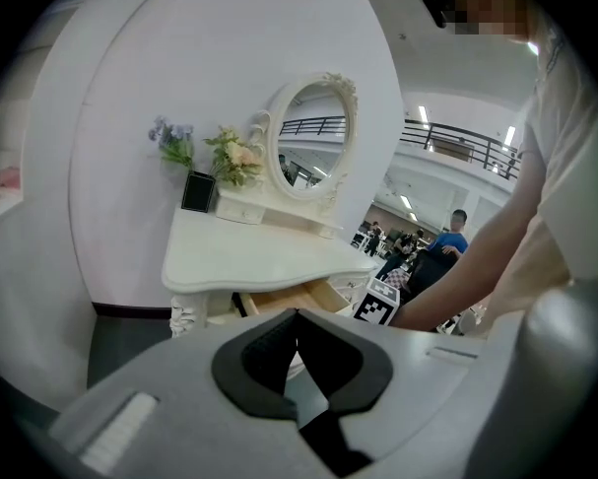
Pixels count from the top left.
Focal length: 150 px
Judging from the image, how far is the white dressing table near <246, 250> from the black pot near <198, 192>? Measure in centimetres. Return JSON.

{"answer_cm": 26.4}

Which has the larger depth value, the white dressing table near <246, 250> or the surface at <312, 111>? Return JSON.

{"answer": "surface at <312, 111>"}

What depth does the camera see the surface at <269, 286> at? Measure in centimetres. Return JSON.

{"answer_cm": 30.8}

Guess how far the black pot near <198, 192> is from the lens. Measure in centimetres. Return JSON.

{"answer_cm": 41.3}

